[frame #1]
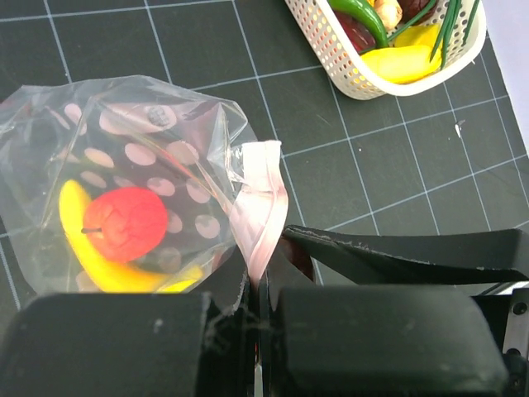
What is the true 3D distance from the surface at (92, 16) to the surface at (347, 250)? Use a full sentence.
The distance from the surface at (92, 16) to the surface at (347, 250) is 0.381 meters.
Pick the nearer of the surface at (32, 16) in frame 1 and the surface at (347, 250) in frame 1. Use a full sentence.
Out of the surface at (32, 16) in frame 1 and the surface at (347, 250) in frame 1, closest to the camera is the surface at (347, 250) in frame 1.
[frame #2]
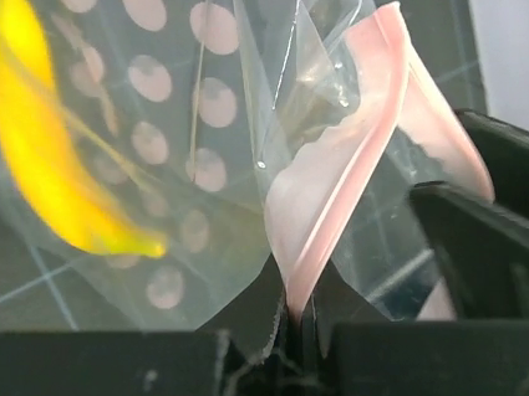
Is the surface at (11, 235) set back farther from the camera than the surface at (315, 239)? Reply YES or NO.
YES
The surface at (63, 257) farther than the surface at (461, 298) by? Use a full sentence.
The depth offset of the surface at (63, 257) relative to the surface at (461, 298) is 0.205 meters.
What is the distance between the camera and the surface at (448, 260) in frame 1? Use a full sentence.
The surface at (448, 260) in frame 1 lies at roughly 0.149 meters from the camera.
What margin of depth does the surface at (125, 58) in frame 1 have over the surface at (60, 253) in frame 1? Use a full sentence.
The front-to-back separation from the surface at (60, 253) in frame 1 back to the surface at (125, 58) in frame 1 is 0.050 meters.
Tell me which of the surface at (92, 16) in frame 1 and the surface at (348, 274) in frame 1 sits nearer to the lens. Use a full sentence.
Looking at the surface at (92, 16) in frame 1 and the surface at (348, 274) in frame 1, the camera sits closer to the surface at (348, 274) in frame 1.
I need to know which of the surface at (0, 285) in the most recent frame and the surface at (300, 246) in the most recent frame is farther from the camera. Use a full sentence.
Of the surface at (0, 285) in the most recent frame and the surface at (300, 246) in the most recent frame, the one sitting further away is the surface at (0, 285) in the most recent frame.
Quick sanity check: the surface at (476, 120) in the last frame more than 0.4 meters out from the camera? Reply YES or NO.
NO
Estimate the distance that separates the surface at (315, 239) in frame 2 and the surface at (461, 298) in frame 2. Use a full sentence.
The segment joining the surface at (315, 239) in frame 2 and the surface at (461, 298) in frame 2 has a length of 0.080 meters.
